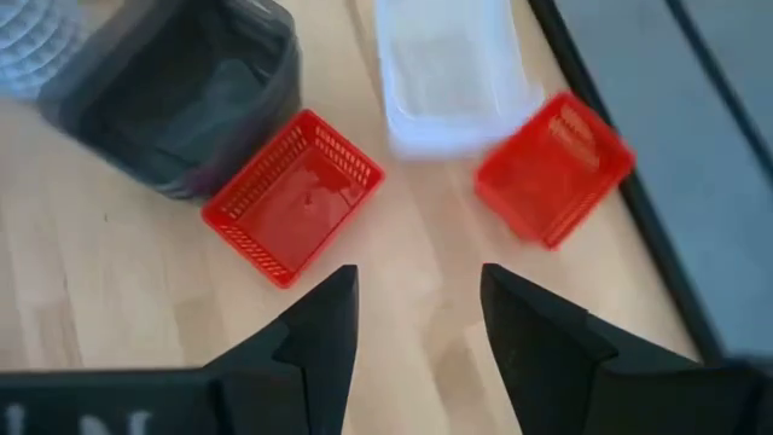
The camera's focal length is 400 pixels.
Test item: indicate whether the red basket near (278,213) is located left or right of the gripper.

Left

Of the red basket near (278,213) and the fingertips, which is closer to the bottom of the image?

The fingertips

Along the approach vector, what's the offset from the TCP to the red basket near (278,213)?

Approx. 32cm

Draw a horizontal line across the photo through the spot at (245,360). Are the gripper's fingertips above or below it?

Above

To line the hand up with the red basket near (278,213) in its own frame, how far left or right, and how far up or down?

13cm to the left, 10cm down

